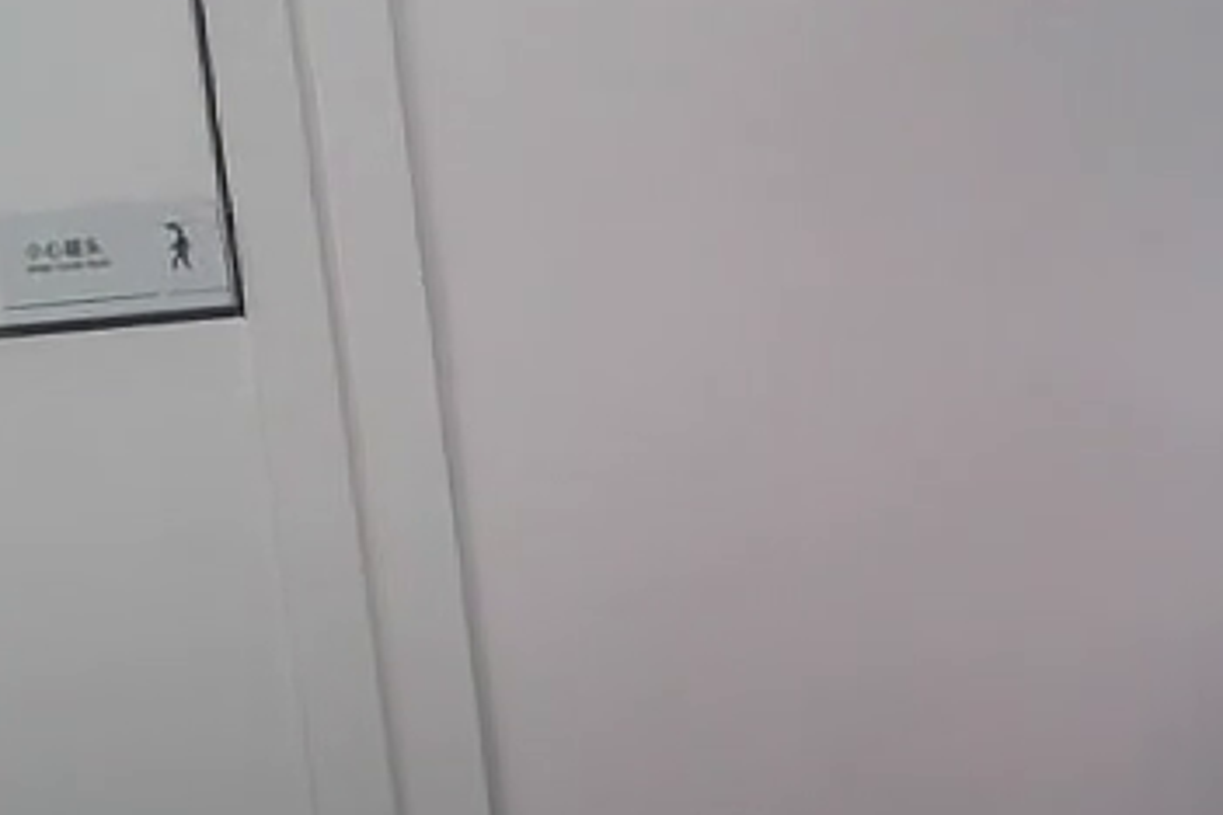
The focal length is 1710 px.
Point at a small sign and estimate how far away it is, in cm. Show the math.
Position in the image: (99, 259)
Edge pixels: (109, 208), (119, 316)
Size in the image = √((119 - 109)² + (316 - 208)²) = 108 px
True size ≈ 6.5 cm
Distance from the camera = focal length × true size / size in the image = 1710 × 6.5 / 108 = 102.9 cm
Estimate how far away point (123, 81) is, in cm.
105.2
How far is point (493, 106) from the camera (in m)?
1.032
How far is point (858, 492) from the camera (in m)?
1.047
